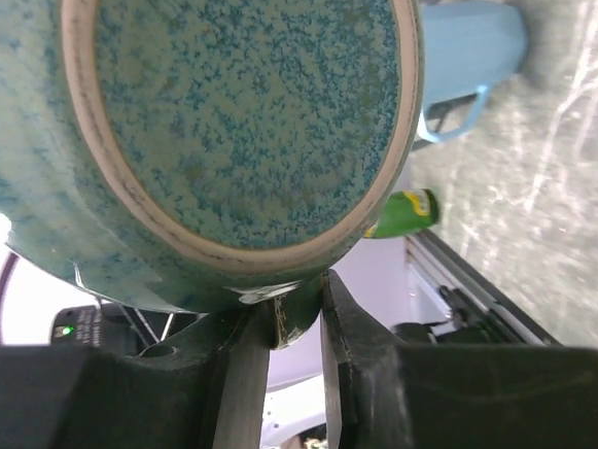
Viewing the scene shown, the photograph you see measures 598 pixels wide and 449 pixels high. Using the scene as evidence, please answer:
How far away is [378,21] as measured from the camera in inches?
3.57

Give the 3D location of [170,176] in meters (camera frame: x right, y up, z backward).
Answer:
(-0.025, 0.009, -0.079)

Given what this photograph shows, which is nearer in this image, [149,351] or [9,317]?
[149,351]

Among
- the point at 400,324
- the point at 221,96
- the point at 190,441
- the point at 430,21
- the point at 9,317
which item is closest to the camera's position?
the point at 190,441

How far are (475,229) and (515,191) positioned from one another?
0.11 m

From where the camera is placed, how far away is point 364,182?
3.80 inches

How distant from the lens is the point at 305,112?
90 mm

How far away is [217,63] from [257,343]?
2.75 inches

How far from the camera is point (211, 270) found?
0.279 ft

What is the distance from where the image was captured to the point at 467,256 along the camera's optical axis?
536 mm

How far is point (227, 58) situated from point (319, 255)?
0.05 m

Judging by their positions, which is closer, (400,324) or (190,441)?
(190,441)

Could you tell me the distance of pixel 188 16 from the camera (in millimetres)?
76

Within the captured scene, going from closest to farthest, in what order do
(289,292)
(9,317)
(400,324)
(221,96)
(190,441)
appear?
(190,441) < (221,96) < (289,292) < (400,324) < (9,317)

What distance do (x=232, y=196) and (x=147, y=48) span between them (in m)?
0.03

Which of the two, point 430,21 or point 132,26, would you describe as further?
point 430,21

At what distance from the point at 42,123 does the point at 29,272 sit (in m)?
0.78

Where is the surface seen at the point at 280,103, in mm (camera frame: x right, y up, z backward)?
(-4, 26, -88)

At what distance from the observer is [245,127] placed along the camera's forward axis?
0.09 metres

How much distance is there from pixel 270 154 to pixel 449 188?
50.6 cm

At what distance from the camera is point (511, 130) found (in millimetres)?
384

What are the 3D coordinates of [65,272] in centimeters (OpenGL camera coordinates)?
(-4.9, -1.0, -8.6)

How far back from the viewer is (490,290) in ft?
1.62
